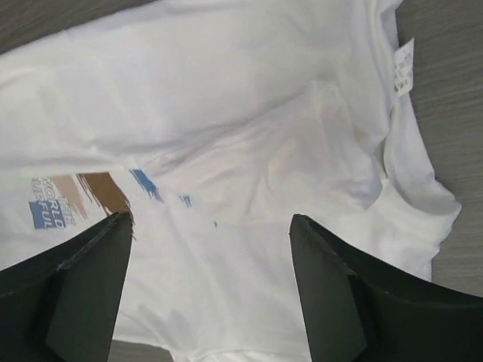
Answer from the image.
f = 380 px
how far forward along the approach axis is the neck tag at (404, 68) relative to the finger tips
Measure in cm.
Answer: 11.4
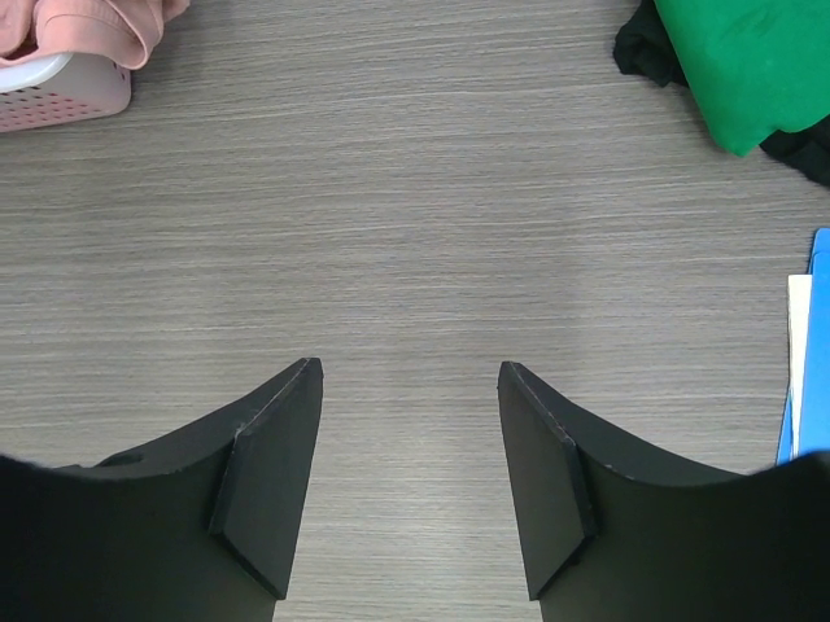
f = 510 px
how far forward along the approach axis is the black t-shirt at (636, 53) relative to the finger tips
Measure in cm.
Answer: 27.2
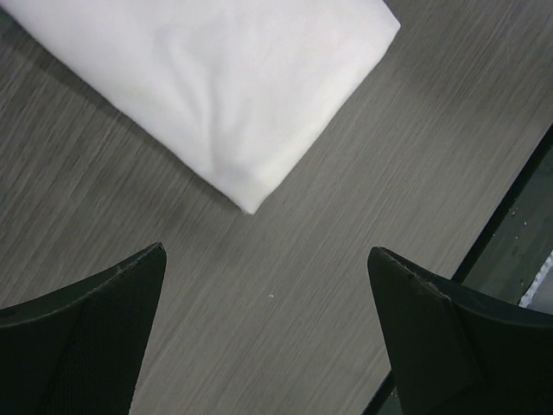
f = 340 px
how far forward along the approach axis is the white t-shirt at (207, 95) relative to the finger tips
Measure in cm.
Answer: 9.0
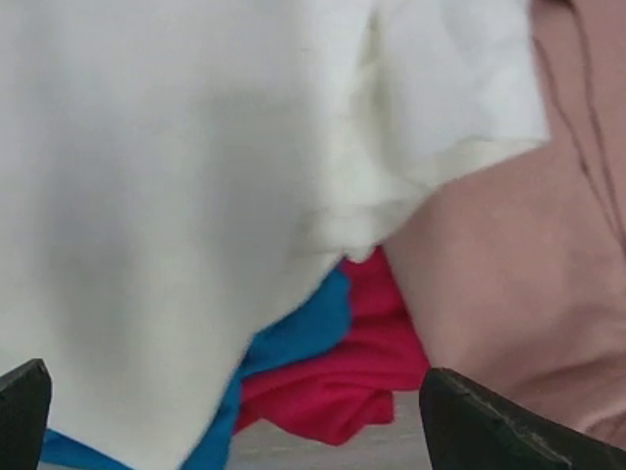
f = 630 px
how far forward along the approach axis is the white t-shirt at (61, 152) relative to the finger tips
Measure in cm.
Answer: 4.5
